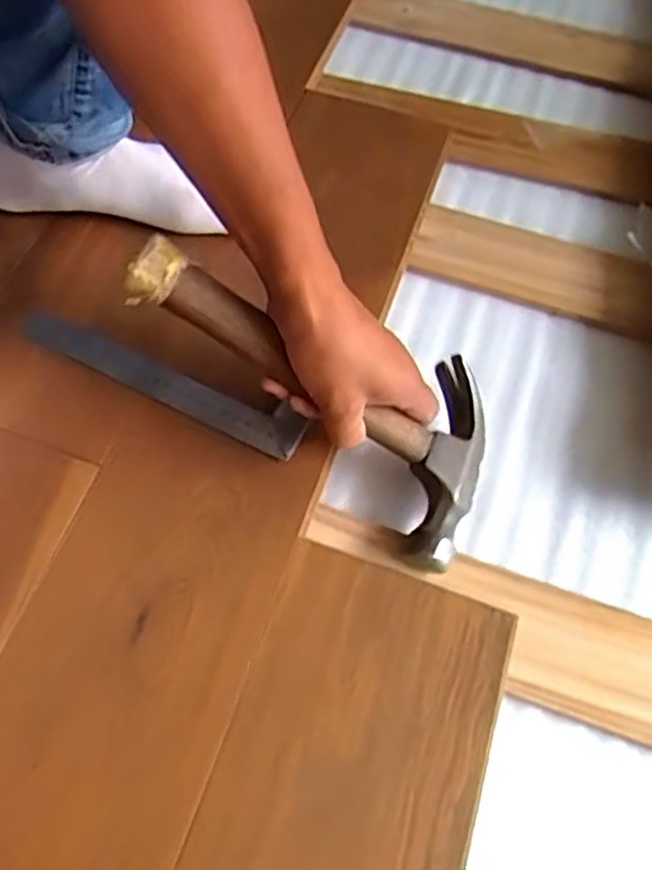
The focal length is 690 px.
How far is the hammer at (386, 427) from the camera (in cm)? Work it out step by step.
Edges: (134, 256), (454, 554)
Actual span parallel to the image plane ≈ 29.4 cm
Span in the image = sqrt((454 - 134)^2 + (554 - 256)^2) = 437 px
Distance = focal length * actual span / span in the image = 690 * 29.4 / 437 = 46.4 cm
